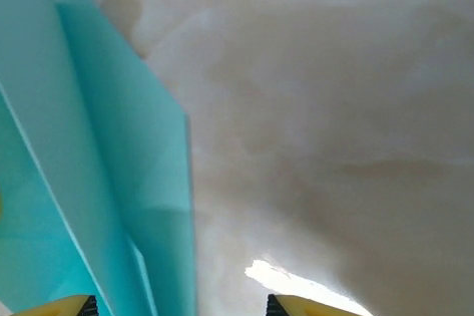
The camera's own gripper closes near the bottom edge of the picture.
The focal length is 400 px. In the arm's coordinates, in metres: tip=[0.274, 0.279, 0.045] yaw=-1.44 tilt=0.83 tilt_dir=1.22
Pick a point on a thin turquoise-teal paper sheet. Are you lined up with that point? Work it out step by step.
Thin turquoise-teal paper sheet: pixel (61, 114)
Where the gripper would land, going straight down: (263, 273)
Offset right in the image ≈ -0.073 m
Offset up in the image ≈ 0.048 m
Image right, in the arm's axes = (cos(yaw), sin(yaw)) = (cos(-1.44), sin(-1.44)) = (0.130, -0.991)
Image up, in the arm's axes = (-sin(yaw), cos(yaw)) = (0.991, 0.130)
Move = offset right × image right + offset up × image up = -0.073 × (0.130, -0.991) + 0.048 × (0.991, 0.130) = (0.038, 0.079) m
New position = tip + move = (0.274, 0.279) + (0.038, 0.079) = (0.312, 0.358) m
Distance to move = √(0.038² + 0.079²) = 0.088 m
Lined up (within 0.02 m)? 0.088 ≥ 0.02, so no
